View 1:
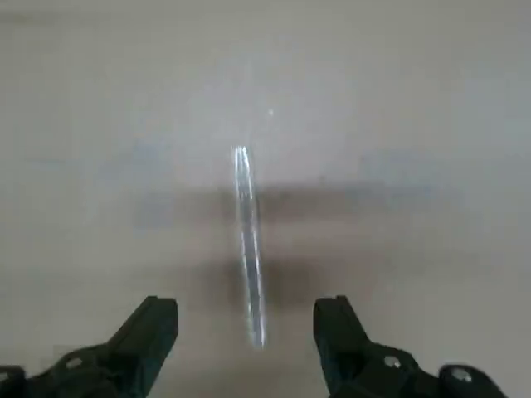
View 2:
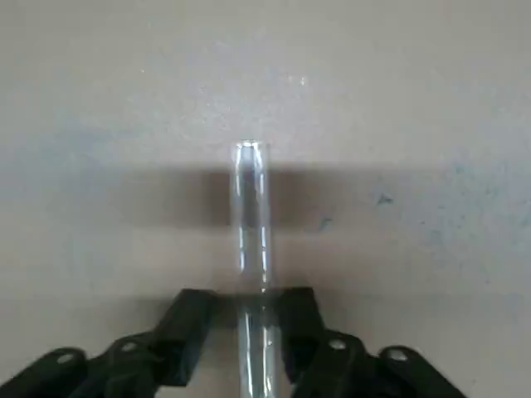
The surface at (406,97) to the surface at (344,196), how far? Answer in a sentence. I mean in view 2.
I'd say 5.5 cm.

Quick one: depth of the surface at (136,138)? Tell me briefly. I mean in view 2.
Roughly 15.0 cm.

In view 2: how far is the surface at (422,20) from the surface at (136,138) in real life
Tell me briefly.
14.3 cm or so.

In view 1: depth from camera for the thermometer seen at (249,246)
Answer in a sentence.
It's roughly 28.3 cm from the lens.

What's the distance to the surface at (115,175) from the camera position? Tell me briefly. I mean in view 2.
Maybe 15.2 cm.

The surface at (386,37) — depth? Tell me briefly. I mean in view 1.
26.6 cm or so.

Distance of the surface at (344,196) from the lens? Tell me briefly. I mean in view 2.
15.5 cm or so.

